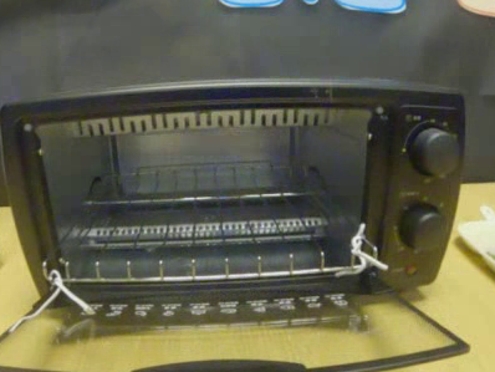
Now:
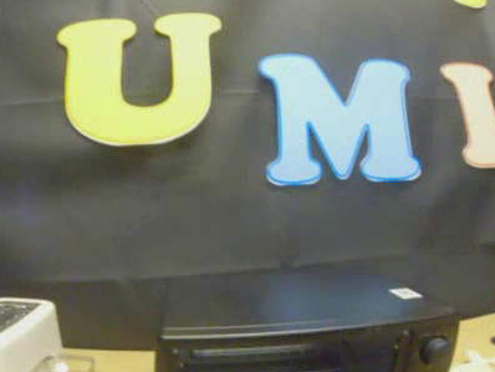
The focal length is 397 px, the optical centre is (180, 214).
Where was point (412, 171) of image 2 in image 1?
[395, 4]
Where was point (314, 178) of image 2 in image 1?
[275, 1]
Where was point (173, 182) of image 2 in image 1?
[109, 9]
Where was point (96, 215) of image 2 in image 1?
[22, 55]
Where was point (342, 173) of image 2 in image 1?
out of view
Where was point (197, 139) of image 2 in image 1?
out of view
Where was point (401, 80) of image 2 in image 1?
out of view
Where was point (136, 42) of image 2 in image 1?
out of view
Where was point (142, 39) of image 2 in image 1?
out of view
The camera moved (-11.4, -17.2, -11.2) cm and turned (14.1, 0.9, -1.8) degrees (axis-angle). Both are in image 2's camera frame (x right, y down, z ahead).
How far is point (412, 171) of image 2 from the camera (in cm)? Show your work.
In image 1: (395, 4)
Lens distortion: too large to triangulate
Depth ≈ 78.8 cm
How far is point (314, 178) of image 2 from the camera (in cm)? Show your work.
In image 1: (275, 1)
Lens distortion: too large to triangulate
Depth ≈ 79.2 cm
